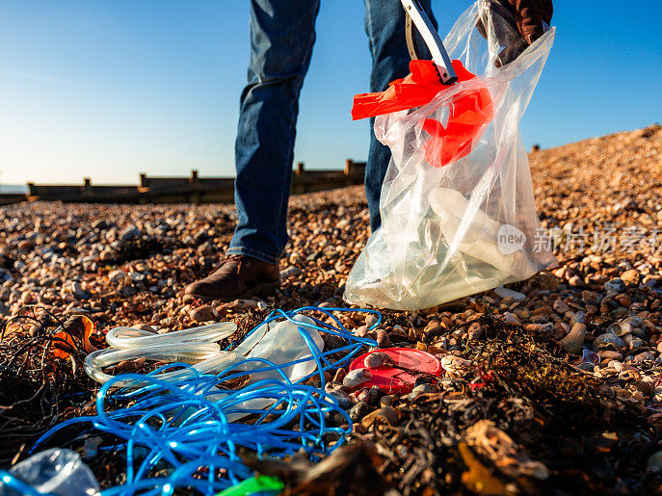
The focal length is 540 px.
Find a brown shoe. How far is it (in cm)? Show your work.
Location: (237, 279)
Edge pixels: (186, 289), (279, 272)
Apparent size = √((279 − 186)² + (289 − 272)²) = 95 px
True size ≈ 25.7 cm
Depth = focal length × true size / apparent size = 540 × 25.7 / 95 = 146.1 cm
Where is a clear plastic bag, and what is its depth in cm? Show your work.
Location: (460, 178)
Edge pixels: (419, 308), (509, 13)
Apparent size = √((509 − 419)² + (308 − 13)²) = 308 px
True size ≈ 66.4 cm
Depth = focal length × true size / apparent size = 540 × 66.4 / 308 = 116.4 cm
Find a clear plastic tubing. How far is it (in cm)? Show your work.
Location: (162, 354)
Edge pixels: (85, 362), (235, 356)
Apparent size = √((235 − 85)² + (362 − 356)²) = 150 px
True size ≈ 28.5 cm
Depth = focal length × true size / apparent size = 540 × 28.5 / 150 = 102.6 cm
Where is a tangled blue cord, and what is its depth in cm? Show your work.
Location: (211, 413)
Edge pixels: (0, 477), (376, 344)
Apparent size = √((376 − 0)² + (477 − 344)²) = 399 px
True size ≈ 62.1 cm
Depth = focal length × true size / apparent size = 540 × 62.1 / 399 = 84.0 cm
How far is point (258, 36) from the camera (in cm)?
146.9
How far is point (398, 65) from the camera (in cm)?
138.0
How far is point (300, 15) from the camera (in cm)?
144.1
